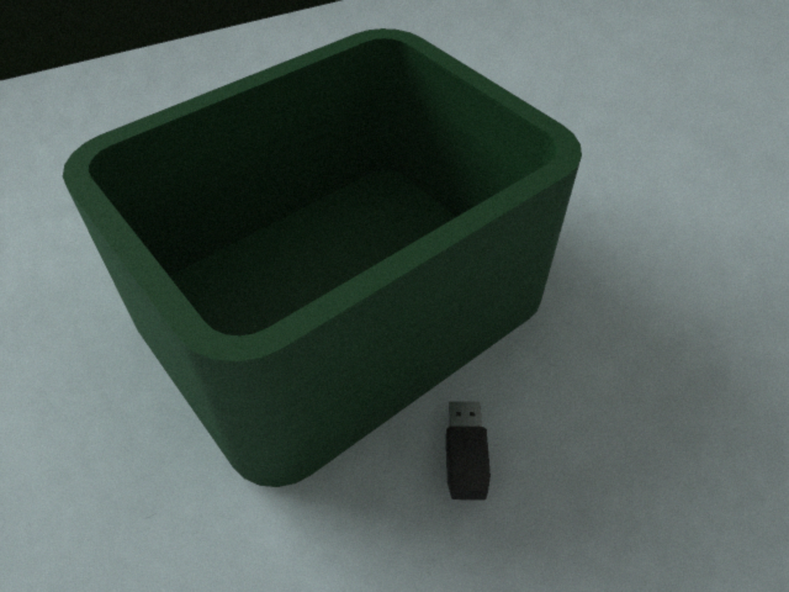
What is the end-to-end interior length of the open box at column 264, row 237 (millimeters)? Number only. 140
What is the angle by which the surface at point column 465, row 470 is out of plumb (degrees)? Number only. 88
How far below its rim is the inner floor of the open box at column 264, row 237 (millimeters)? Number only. 72
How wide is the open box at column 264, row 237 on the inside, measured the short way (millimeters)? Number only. 105
